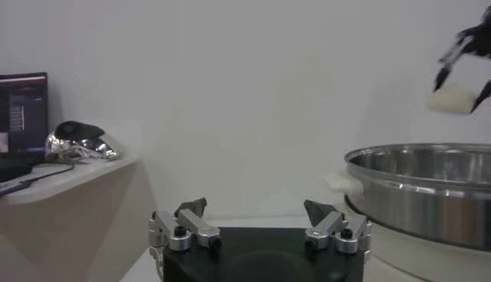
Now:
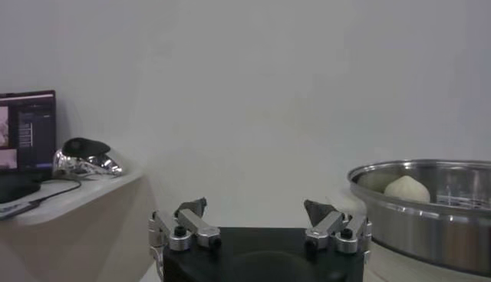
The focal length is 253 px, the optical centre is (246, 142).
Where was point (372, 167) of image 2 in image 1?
[369, 150]
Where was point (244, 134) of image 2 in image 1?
[240, 119]
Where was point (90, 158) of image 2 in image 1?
[84, 141]
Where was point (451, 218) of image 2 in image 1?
[447, 193]
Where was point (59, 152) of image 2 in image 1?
[51, 135]
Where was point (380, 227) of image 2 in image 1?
[378, 206]
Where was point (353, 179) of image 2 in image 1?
[350, 160]
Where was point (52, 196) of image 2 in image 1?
[44, 177]
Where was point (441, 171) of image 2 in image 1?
[438, 154]
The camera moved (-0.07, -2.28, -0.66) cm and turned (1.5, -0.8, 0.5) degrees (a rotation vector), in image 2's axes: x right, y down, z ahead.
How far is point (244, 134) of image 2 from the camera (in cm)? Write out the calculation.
Same point in image 1: (240, 119)
Lens distortion: small
Without the rotation = (240, 119) rotated by (-1.5, 0.8, -0.5) degrees = (243, 126)
Shift in y = 126 - 134 = -8 px, too small to triangulate
Depth by eye: about 70.6 cm
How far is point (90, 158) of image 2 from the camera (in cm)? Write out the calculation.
Same point in image 1: (84, 141)
Lens distortion: small
Without the rotation = (84, 141) rotated by (-1.5, 0.8, -0.5) degrees = (89, 149)
Shift in y = 149 - 158 = -9 px, too small to triangulate
Depth by eye: about 66.1 cm
